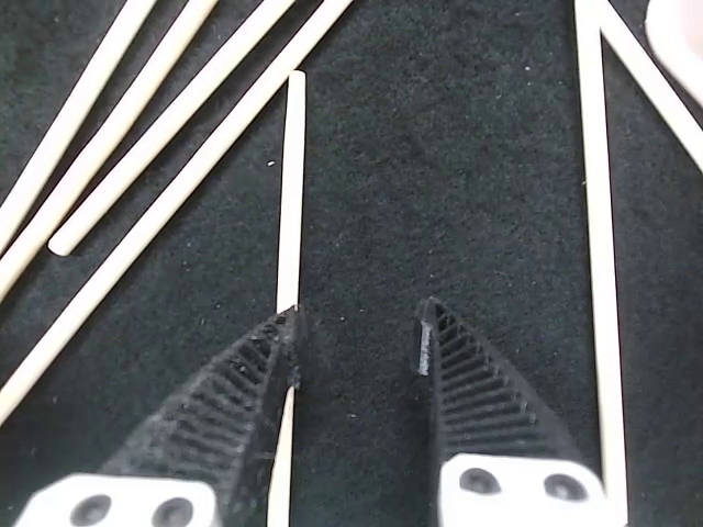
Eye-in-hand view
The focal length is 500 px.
In this image, the depth of the single chopstick at pixel (x=291, y=187) is roughly 14.1 cm.
In the real scene, the single chopstick at pixel (x=291, y=187) and the spot at (x=331, y=425) are separated by 6.7 cm, point to point.
The range from the camera to the spot at (x=480, y=188) is 14.2 cm.
The image puts the spot at (x=316, y=52) at a depth of 14.4 cm.
The spot at (x=623, y=488) lies at a distance from the spot at (x=316, y=52) of about 14.8 cm.
The spot at (x=241, y=158) sits 14.2 cm from the camera.
The camera sees the spot at (x=298, y=467) at a depth of 13.7 cm.
